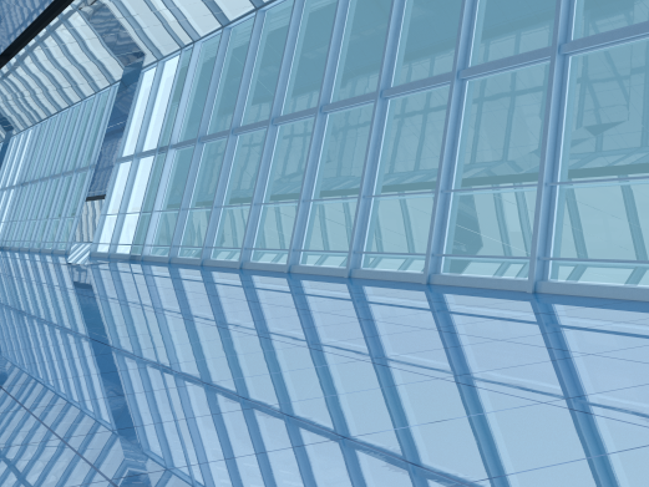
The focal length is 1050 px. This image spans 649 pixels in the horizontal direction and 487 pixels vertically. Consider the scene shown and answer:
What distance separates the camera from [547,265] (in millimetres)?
10609

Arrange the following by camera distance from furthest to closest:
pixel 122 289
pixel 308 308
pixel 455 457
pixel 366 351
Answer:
pixel 122 289 → pixel 308 308 → pixel 366 351 → pixel 455 457

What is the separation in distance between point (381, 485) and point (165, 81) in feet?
67.3

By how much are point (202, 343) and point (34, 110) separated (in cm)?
2639

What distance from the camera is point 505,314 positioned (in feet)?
29.7

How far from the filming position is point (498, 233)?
40423 millimetres

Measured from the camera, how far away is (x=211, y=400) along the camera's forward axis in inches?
246

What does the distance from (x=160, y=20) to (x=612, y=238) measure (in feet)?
98.9

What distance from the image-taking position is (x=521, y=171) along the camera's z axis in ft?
136

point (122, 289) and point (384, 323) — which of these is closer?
point (384, 323)

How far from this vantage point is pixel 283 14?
3943 centimetres

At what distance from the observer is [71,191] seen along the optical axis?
107ft

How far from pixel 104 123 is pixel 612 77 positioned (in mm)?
23424

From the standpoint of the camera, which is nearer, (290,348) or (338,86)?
(290,348)

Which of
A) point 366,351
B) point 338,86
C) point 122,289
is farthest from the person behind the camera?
point 338,86

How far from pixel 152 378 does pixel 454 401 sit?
2.25 m

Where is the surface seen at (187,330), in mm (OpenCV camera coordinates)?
(-1138, 665, 9652)

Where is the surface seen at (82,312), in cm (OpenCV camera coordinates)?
(-256, 66, 1222)

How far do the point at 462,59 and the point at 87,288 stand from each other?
21.3 feet

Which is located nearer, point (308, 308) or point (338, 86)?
point (308, 308)

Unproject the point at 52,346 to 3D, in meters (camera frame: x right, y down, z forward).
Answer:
(-2.15, 0.75, 9.24)

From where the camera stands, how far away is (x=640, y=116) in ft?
150

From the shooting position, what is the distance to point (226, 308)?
1139 centimetres
